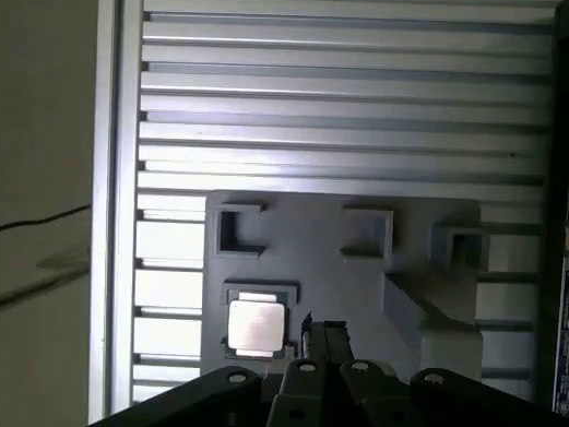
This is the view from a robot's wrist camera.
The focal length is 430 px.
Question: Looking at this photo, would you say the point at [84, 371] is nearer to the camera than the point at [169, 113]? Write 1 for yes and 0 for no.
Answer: 0

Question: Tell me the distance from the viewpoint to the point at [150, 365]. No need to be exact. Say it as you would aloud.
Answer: Thirty-six centimetres

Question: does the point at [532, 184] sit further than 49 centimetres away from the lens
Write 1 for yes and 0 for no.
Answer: 0

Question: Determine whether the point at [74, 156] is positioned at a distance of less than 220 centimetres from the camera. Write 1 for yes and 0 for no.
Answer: 1

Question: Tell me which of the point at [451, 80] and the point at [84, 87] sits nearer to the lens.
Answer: The point at [451, 80]

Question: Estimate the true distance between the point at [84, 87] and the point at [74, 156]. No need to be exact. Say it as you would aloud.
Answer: Nineteen centimetres

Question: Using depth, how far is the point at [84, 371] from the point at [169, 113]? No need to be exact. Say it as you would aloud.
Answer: One hundred eleven centimetres

